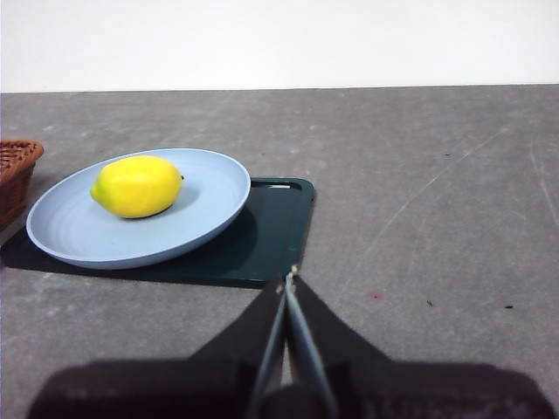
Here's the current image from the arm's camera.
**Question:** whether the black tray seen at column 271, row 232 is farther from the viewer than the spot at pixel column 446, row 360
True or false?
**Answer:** true

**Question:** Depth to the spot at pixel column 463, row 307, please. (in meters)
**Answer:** approximately 0.272 meters

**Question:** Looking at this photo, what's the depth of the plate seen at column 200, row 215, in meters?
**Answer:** approximately 0.373 meters

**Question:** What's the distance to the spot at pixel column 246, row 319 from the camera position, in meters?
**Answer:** approximately 0.096 meters

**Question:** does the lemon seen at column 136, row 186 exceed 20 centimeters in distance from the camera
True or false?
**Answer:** true

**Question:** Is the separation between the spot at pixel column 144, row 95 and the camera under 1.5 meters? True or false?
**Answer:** true

